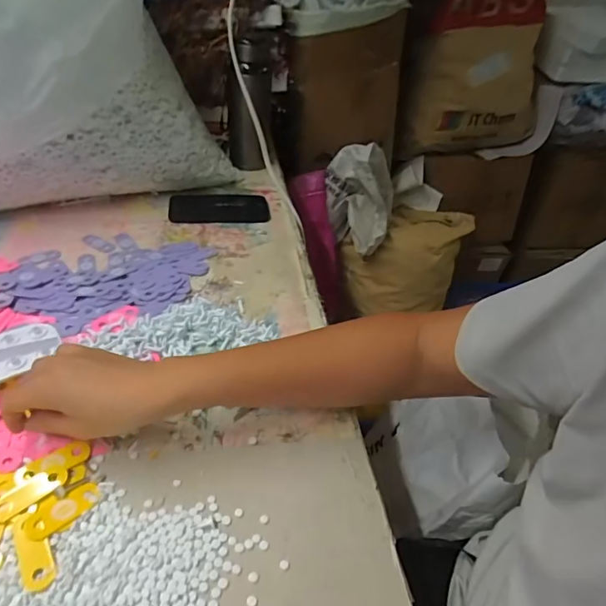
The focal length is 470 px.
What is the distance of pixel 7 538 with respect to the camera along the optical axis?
0.357 meters

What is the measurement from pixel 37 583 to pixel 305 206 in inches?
37.09

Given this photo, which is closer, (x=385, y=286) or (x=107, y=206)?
(x=107, y=206)

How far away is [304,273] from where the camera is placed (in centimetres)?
67.4

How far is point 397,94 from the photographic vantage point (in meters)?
1.315

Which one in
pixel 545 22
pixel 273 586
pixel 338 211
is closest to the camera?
pixel 273 586

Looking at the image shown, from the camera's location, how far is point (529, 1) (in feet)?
4.369

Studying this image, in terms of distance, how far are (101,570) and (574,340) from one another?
373mm

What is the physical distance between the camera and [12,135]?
56.6 cm

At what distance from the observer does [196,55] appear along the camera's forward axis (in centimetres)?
98.6

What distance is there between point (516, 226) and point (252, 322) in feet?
4.385

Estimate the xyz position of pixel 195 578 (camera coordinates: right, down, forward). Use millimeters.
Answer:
(-85, 214, 355)

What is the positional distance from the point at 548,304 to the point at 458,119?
1243 mm

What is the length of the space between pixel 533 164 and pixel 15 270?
1.435 metres

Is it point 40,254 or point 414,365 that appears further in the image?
point 40,254

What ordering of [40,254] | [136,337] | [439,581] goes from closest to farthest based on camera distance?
[439,581] < [136,337] < [40,254]

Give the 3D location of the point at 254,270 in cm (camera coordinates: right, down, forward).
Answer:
(-7.2, -4.6, 66.8)

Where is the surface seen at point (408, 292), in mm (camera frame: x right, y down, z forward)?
(277, -26, 1295)

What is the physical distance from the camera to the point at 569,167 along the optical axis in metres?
1.504

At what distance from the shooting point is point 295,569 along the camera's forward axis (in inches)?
14.56

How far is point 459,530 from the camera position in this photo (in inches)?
22.07

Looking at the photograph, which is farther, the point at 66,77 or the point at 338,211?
the point at 338,211

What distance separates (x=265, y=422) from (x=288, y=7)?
980 millimetres
